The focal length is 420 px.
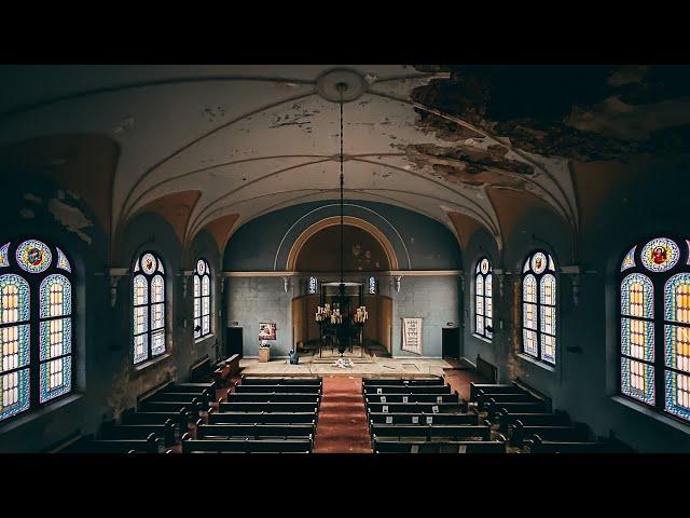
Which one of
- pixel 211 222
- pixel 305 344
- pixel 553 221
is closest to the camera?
pixel 553 221

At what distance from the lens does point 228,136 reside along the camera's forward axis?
941 centimetres

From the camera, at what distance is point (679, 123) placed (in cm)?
680

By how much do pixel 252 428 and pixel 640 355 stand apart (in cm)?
878

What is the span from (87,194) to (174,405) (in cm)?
601

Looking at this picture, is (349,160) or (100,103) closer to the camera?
(100,103)

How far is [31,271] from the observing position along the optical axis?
879 cm

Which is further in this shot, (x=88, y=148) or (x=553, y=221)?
(x=553, y=221)

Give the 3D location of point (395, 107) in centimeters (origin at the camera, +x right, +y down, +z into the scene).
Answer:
(101, -305, 838)

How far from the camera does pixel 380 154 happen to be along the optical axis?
39.6 ft

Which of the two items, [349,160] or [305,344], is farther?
[305,344]

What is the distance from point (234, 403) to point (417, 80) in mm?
9227

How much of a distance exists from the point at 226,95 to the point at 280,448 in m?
6.88

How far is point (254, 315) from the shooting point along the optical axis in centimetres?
2041

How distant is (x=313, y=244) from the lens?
23359 mm

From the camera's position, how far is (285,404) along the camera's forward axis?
11070 millimetres

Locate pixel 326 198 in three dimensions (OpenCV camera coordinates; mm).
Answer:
(-876, -2828, 19328)

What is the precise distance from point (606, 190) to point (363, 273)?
14.4 m

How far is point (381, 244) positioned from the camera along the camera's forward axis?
2147 cm

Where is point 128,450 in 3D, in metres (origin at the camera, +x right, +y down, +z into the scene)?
(-4.49, 3.98, 8.65)

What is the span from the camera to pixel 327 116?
8.95 meters

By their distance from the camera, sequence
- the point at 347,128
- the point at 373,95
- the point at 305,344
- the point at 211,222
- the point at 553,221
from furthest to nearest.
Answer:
the point at 305,344 > the point at 211,222 > the point at 553,221 > the point at 347,128 > the point at 373,95

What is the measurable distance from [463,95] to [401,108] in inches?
58.8
